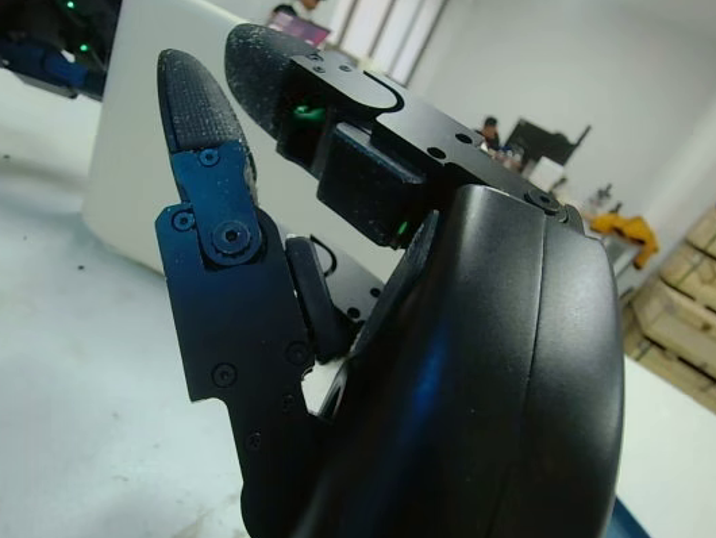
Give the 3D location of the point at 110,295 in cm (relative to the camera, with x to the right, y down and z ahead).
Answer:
(-13.6, 1.4, 21.4)

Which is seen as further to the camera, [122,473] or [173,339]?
[173,339]

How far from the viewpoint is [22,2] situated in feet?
0.74

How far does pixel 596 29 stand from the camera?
300.3 cm

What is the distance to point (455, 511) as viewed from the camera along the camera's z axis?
51 millimetres

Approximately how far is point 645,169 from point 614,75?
704 mm

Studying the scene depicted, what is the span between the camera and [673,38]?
109.32 inches

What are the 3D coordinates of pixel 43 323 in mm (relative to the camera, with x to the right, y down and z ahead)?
(-147, 26, 180)

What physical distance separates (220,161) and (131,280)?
0.19 meters

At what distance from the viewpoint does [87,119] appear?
1.338 feet

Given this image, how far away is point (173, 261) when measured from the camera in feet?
0.24

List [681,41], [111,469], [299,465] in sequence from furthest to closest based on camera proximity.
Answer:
[681,41] > [111,469] > [299,465]

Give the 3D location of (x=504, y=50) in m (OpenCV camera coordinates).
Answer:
(1.164, -1.738, 3.349)

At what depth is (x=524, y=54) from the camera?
3271 mm

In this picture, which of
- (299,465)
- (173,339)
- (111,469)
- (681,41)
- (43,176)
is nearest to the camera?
(299,465)

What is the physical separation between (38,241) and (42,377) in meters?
0.11

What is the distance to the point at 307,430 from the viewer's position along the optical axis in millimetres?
68

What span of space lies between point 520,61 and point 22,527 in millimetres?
3849

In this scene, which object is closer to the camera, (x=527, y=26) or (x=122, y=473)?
(x=122, y=473)

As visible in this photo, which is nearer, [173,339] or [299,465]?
[299,465]

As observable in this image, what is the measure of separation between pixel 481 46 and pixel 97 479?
3.97 m

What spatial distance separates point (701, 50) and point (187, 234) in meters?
3.72

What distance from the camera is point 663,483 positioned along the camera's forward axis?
29.6cm
